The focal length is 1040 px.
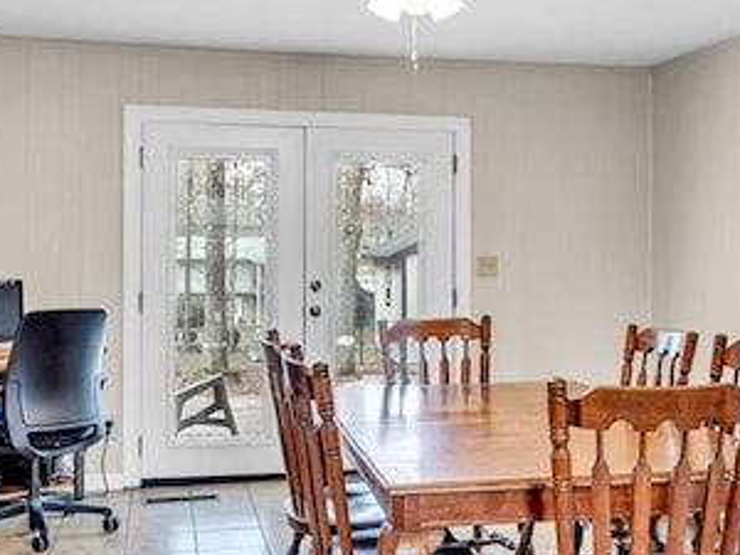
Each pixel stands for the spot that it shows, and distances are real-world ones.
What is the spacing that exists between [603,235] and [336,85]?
1.69m

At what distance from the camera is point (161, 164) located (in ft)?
17.6

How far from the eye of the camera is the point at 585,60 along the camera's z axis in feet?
18.2

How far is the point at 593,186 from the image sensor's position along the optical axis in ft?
18.9

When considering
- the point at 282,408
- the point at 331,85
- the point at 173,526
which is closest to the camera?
the point at 282,408

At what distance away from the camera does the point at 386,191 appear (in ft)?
18.3

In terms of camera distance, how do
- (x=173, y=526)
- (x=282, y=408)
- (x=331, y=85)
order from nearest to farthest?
(x=282, y=408) → (x=173, y=526) → (x=331, y=85)

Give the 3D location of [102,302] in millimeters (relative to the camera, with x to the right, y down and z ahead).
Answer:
(-1312, 123, 5322)

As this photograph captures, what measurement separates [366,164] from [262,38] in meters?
0.88

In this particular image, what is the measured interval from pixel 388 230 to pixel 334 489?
3.28 metres

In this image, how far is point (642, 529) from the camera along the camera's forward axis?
1.99 meters

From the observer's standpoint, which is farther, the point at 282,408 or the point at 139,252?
the point at 139,252

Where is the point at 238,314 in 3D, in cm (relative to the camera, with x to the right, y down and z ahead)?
(-67, 19, 545)

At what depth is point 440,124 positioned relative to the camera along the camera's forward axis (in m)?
5.61

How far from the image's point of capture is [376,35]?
4990mm

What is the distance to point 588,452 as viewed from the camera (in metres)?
2.45

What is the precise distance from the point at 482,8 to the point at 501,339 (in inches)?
77.4

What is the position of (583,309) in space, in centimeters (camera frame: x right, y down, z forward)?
(120, 18, 575)

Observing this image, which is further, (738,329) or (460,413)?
(738,329)

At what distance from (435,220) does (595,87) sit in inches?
46.9

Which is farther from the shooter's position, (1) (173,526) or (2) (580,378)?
(2) (580,378)

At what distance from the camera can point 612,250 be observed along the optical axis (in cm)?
577

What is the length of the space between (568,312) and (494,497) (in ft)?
12.2
